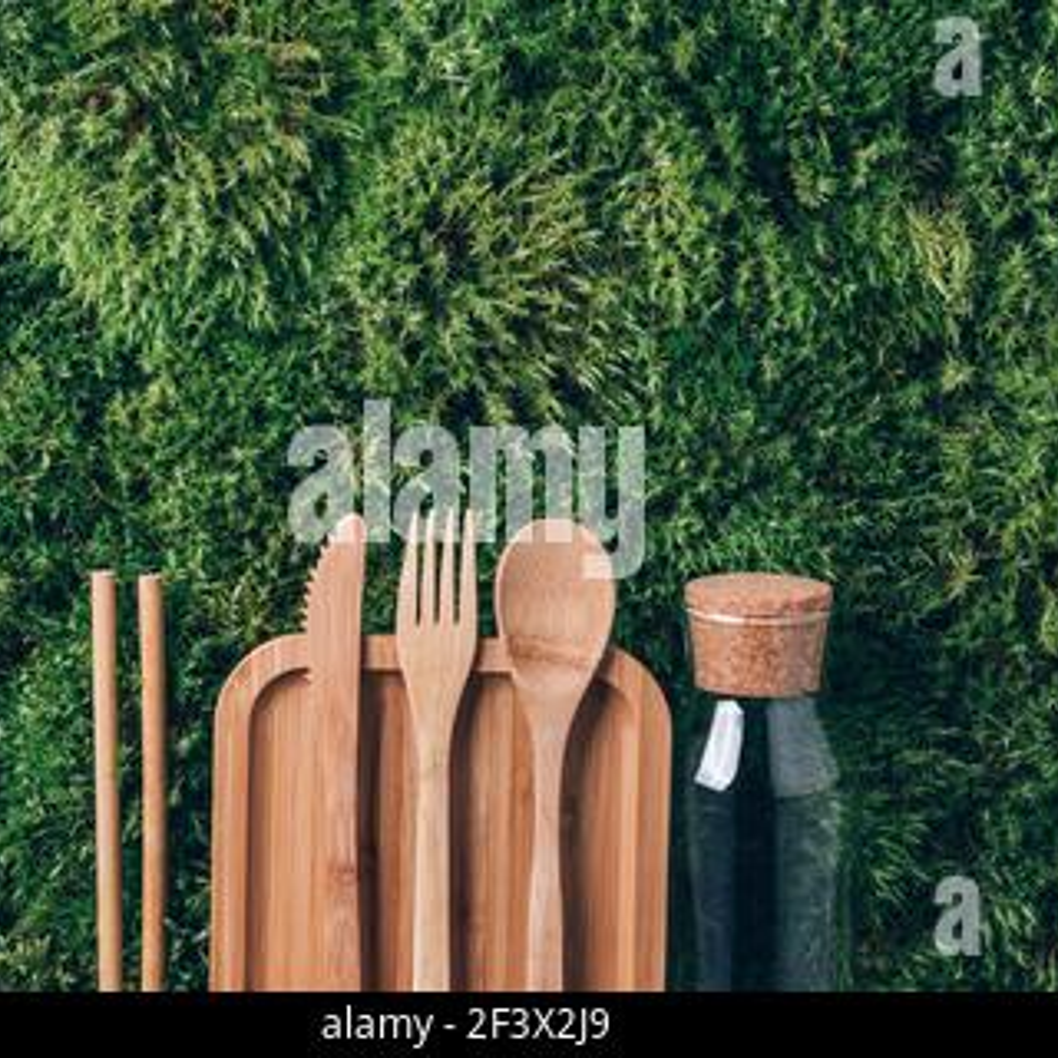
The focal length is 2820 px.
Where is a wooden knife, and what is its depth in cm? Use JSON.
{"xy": [338, 752], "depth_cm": 89.9}
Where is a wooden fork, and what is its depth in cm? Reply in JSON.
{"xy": [431, 722], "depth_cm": 89.8}
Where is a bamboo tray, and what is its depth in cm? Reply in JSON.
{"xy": [481, 828], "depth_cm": 91.3}
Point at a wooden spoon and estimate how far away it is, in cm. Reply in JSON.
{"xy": [550, 692], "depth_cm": 89.5}
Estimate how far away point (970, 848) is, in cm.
94.2
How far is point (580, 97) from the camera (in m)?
0.924
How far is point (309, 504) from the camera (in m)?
0.934
